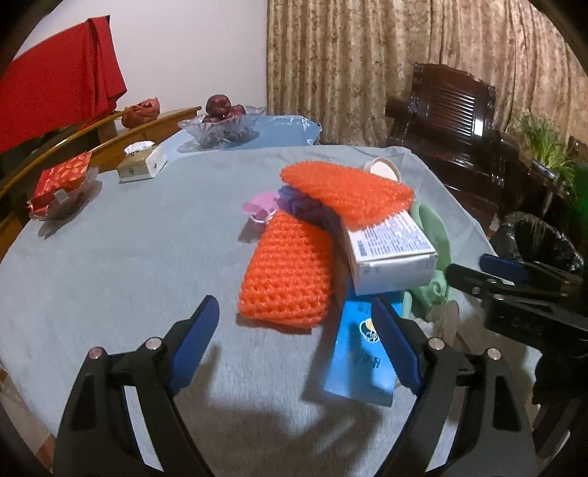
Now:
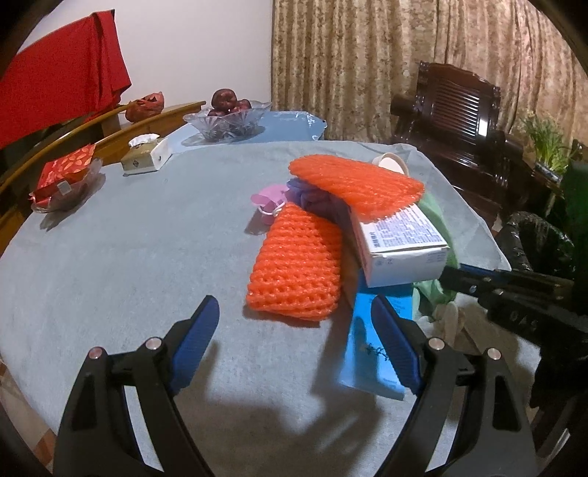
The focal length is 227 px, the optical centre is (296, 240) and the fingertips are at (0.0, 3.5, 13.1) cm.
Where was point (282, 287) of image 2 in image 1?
[273, 295]
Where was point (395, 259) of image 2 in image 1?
[382, 267]
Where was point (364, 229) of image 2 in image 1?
[351, 238]
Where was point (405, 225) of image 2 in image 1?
[394, 232]
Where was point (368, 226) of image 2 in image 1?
[356, 234]
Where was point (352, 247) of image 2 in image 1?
[343, 253]
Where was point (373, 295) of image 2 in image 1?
[362, 302]
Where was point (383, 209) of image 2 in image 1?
[371, 217]
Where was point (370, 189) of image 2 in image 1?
[357, 197]
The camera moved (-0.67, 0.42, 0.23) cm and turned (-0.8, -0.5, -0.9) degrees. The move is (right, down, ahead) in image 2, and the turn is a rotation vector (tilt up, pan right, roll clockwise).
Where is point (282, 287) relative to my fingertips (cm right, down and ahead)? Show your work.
Same point in image 1: (273, 295)
Lens distortion: small
With the camera's turn undone = (273, 295) rotated by (0.8, 0.5, 0.9) degrees = (274, 291)
Parallax in x = 274 - 282 = -8 px, too small to triangulate
Estimated depth ~ 16.2 cm
Right of the camera = (x - centre x) * depth / focal length = (282 - 296) * 16.2 / 227 = -1.0 cm
Down from the camera = (y - centre y) * depth / focal length = (287 - 240) * 16.2 / 227 = 3.4 cm
From the fingertips = (right, down, depth) - fingertips = (-1.0, 3.4, 16.2) - (0.0, 3.5, 13.1) = (-1.0, -0.1, 3.1) cm
Between the fingers? no
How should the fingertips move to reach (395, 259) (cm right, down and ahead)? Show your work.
Same point in image 1: (382, 267)
Lens distortion: too large to triangulate
Estimated depth ~ 12.7 cm
Right of the camera ~ 6.0 cm
Down from the camera ~ 1.2 cm
From the fingertips = (right, down, depth) - fingertips = (6.0, 1.2, 12.7) - (0.0, 3.5, 13.1) = (6.0, -2.3, -0.4) cm
Between the fingers? no
